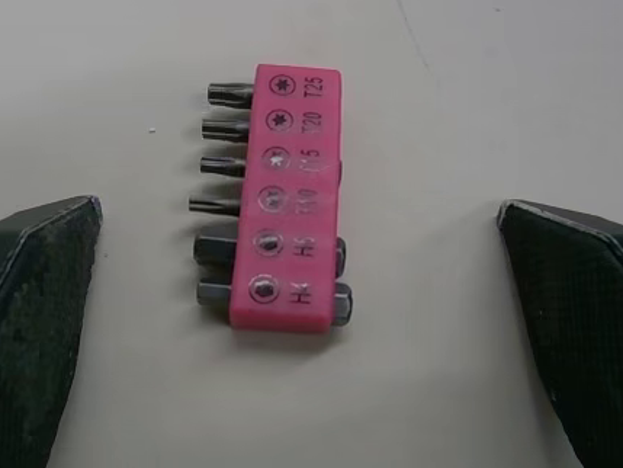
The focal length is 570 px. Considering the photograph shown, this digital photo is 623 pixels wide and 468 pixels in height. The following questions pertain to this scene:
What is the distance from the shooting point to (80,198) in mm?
95

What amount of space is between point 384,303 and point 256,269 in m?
0.025

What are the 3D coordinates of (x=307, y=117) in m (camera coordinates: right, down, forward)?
(-0.001, -0.021, 0.104)

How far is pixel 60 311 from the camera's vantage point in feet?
0.253

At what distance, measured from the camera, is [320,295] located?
0.301 feet

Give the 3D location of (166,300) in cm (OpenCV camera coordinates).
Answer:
(-2.6, 1.2, 10.1)

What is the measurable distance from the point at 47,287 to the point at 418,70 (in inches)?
3.66

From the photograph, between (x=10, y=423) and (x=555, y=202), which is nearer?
(x=10, y=423)

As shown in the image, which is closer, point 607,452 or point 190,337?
point 607,452

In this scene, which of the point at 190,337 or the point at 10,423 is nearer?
the point at 10,423

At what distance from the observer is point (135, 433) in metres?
0.091

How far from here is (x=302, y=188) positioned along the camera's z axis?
99 millimetres

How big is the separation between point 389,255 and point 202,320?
3.6 cm

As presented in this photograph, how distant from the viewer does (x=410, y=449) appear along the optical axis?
9.1 cm

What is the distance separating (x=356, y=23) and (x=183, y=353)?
0.088 m

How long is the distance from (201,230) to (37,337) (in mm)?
42

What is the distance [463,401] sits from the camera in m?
0.095

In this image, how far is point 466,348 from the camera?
0.100m

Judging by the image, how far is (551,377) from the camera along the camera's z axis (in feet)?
0.294

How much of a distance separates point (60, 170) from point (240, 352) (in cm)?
5.5

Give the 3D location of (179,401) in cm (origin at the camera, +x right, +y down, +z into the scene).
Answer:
(-2.2, 2.8, 9.3)
